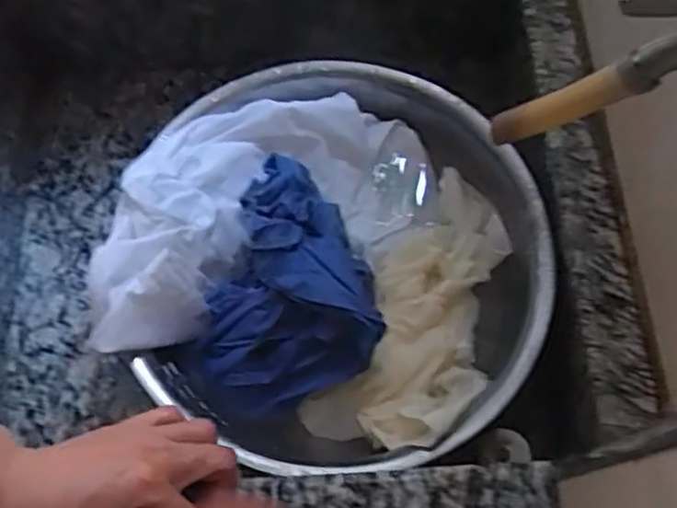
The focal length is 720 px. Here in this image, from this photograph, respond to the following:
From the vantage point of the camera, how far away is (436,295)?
61.1 cm

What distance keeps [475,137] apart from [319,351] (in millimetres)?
244

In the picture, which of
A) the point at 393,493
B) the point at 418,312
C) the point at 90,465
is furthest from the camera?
the point at 418,312

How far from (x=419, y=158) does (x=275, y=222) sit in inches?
7.14

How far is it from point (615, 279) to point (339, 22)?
397mm

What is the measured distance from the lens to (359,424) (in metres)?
0.59

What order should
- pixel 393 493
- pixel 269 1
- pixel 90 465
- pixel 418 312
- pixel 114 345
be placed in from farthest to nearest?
pixel 269 1 → pixel 418 312 → pixel 114 345 → pixel 393 493 → pixel 90 465

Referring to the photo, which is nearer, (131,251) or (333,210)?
(131,251)

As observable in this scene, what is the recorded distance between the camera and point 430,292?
2.019 feet

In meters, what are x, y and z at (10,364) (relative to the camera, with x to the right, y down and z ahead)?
(-0.301, 0.102, 0.660)

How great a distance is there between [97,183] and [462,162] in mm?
365

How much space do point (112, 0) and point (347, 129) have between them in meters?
0.25

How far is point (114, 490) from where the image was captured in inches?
15.58

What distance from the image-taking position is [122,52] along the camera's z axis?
748 mm

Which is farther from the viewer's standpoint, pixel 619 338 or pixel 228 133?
pixel 228 133

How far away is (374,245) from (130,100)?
0.33 meters

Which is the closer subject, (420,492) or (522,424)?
(420,492)

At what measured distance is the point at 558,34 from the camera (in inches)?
23.91

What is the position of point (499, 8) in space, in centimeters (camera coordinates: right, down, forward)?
(16.1, -24.6, 72.1)

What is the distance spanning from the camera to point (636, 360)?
49.8 centimetres

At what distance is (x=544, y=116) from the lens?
41.6 cm

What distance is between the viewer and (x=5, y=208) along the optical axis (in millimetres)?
669

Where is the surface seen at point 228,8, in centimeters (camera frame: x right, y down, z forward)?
(-10.6, -23.6, 69.0)
